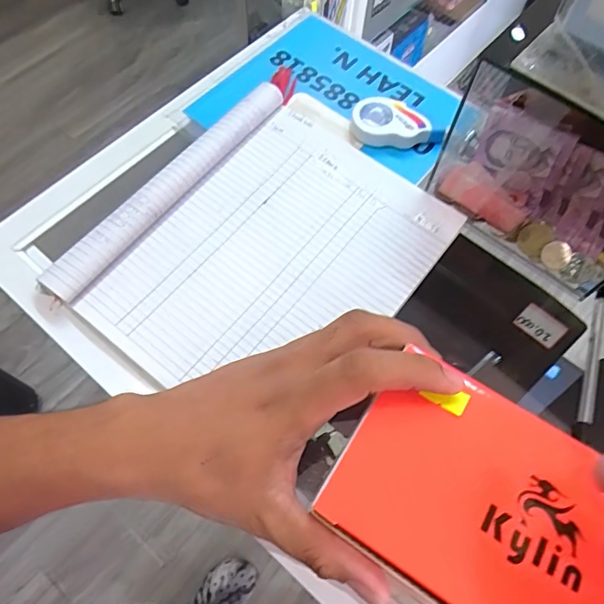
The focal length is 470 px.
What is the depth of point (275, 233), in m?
0.351
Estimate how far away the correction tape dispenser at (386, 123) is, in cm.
42.2
